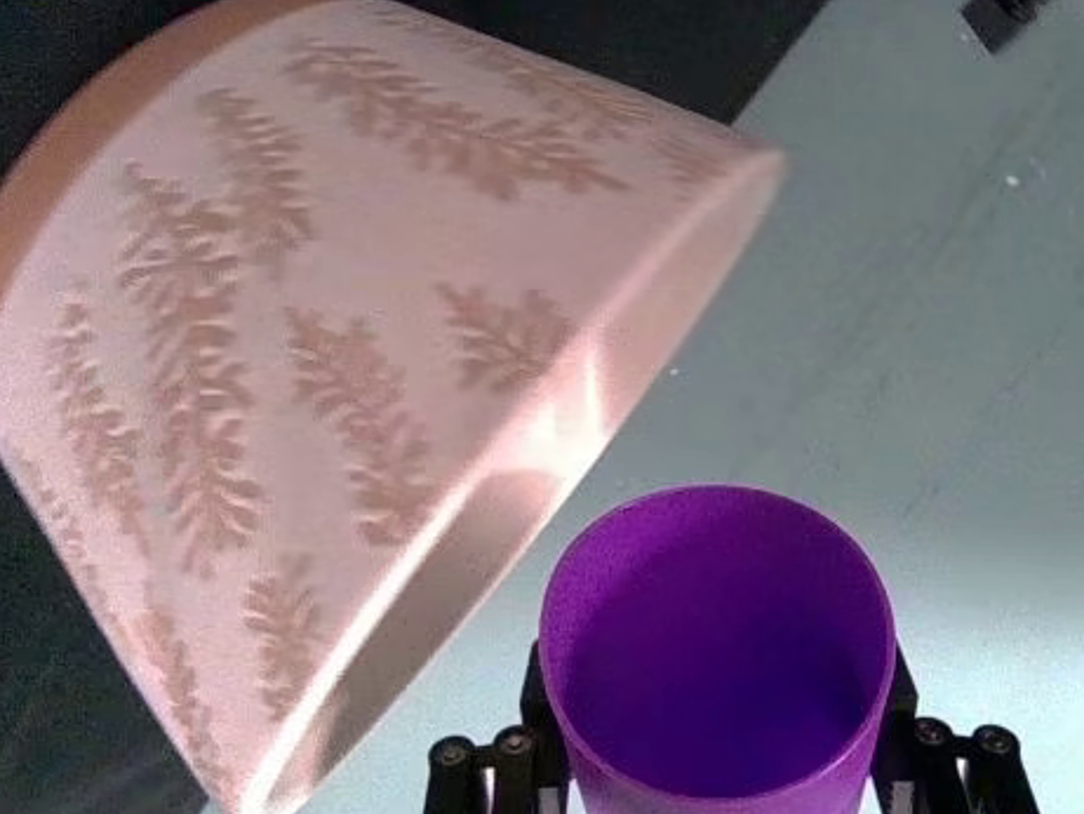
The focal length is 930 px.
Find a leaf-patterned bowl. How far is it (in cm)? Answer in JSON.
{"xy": [346, 351], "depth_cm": 10.3}
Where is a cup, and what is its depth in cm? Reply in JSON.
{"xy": [718, 669], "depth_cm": 16.5}
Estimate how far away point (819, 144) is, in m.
0.84
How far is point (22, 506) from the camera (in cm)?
18.0
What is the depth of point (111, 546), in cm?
11.6
